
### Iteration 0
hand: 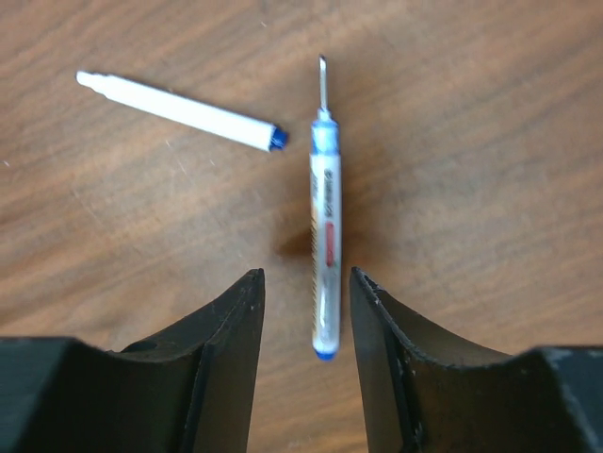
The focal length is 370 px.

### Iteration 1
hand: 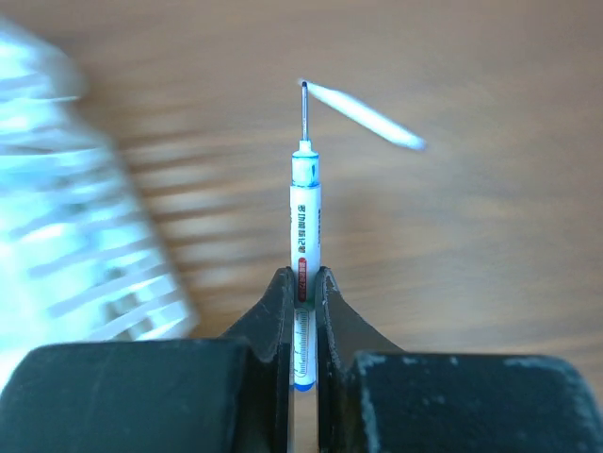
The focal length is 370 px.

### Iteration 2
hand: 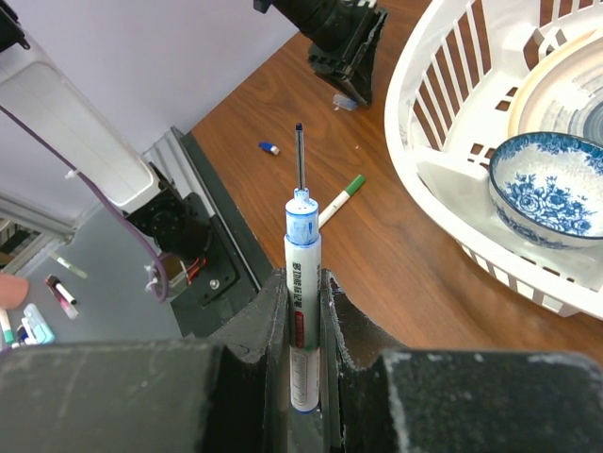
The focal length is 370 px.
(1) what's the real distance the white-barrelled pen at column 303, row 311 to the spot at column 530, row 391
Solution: 9.6 cm
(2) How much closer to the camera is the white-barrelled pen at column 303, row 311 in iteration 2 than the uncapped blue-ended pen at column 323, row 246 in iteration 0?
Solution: 2.5 cm
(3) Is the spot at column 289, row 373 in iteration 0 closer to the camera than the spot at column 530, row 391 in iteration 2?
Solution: no
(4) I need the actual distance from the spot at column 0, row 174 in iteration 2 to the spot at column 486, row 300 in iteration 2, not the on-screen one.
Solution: 77.7 cm
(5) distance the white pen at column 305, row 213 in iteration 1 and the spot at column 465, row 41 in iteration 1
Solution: 21.2 cm
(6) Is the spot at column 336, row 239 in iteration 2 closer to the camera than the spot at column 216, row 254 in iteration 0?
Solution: no
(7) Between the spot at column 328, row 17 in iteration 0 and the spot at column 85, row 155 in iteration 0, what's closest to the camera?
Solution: the spot at column 328, row 17 in iteration 0
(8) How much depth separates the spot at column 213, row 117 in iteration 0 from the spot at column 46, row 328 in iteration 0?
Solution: 4.9 cm
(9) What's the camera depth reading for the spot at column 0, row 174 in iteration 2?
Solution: 63.2 cm
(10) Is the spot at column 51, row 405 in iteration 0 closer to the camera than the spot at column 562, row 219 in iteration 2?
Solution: yes
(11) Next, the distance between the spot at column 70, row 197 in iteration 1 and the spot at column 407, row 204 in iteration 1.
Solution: 24.9 cm
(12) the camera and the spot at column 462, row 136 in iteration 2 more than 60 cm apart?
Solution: no
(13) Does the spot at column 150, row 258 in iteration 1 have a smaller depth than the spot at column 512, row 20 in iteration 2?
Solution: yes
